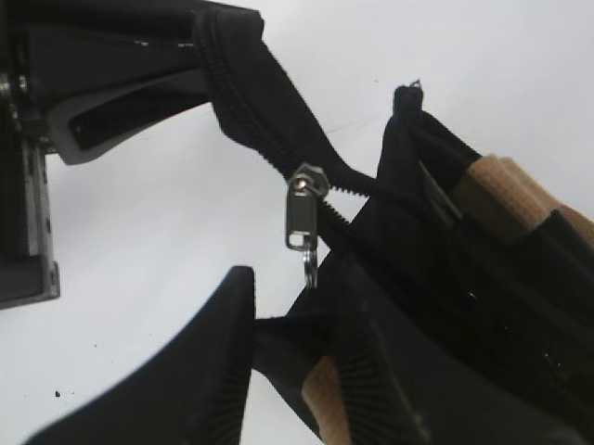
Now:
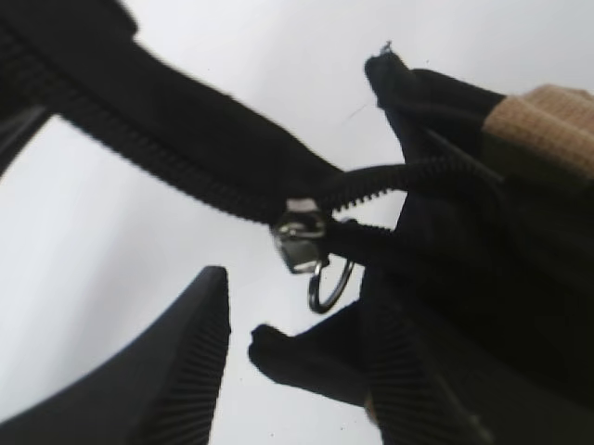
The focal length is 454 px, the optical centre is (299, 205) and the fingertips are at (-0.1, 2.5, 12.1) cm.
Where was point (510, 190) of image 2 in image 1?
[465, 228]
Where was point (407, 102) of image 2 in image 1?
[419, 129]
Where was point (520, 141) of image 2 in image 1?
[490, 188]
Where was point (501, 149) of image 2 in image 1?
[473, 191]
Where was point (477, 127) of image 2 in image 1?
[464, 167]
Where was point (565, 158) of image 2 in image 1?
[517, 210]
